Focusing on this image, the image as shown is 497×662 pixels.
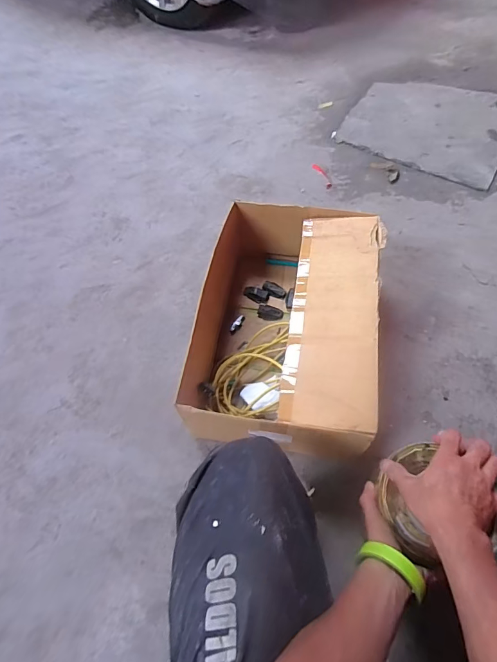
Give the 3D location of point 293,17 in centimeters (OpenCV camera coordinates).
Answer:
(17.6, -120.1, 143.5)

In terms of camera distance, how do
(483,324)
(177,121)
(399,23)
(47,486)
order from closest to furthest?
(47,486), (483,324), (177,121), (399,23)

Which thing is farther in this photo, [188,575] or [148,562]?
[148,562]

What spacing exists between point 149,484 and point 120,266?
1.832ft

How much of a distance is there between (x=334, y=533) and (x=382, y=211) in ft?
2.811

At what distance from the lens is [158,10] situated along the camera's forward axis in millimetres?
1459

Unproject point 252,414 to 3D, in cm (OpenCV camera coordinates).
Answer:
(1.0, 15.4, 73.8)

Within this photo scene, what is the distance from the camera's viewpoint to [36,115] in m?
1.269

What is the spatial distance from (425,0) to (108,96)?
143.4cm

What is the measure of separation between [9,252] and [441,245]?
117.3 cm

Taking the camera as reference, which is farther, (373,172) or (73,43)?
(73,43)

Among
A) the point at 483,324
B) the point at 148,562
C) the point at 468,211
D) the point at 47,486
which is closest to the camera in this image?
the point at 148,562

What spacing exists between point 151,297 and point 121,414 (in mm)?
306

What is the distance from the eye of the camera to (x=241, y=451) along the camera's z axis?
0.512m

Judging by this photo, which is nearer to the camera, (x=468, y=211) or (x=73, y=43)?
(x=468, y=211)

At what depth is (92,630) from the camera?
683 mm

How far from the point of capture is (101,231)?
1106 mm

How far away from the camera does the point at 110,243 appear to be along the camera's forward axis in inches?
42.79

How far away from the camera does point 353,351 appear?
27.90 inches

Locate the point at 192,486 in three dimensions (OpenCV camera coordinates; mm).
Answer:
(-69, 198, 515)

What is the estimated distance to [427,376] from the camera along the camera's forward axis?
87.3 centimetres

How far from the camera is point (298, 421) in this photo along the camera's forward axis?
66.3 centimetres

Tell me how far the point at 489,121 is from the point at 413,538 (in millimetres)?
1339
